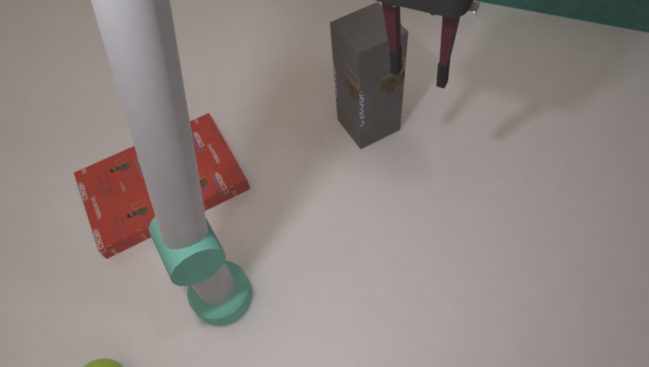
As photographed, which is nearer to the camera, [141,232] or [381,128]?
[141,232]

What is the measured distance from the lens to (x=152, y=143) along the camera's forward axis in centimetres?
35.3

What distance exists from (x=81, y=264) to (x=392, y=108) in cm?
47.7

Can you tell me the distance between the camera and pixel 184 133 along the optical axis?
364 mm

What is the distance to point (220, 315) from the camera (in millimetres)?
576

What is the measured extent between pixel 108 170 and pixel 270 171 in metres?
0.23

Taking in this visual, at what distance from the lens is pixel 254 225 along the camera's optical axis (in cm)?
67.8

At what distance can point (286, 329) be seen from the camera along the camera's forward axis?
59.5 cm

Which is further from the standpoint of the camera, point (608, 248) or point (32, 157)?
point (32, 157)

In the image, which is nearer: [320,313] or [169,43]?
[169,43]

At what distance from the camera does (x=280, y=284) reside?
0.63 m

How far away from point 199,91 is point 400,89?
351mm

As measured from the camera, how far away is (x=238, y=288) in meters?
0.59

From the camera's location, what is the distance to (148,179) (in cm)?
39.1

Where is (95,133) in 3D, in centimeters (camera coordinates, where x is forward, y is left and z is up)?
(79.4, 36.9, 8.1)

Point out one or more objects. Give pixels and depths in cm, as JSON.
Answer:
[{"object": "box", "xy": [366, 76], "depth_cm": 61.8}]

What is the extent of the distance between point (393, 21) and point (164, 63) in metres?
0.23

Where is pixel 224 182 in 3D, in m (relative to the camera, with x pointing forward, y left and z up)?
(0.691, 0.140, 0.002)
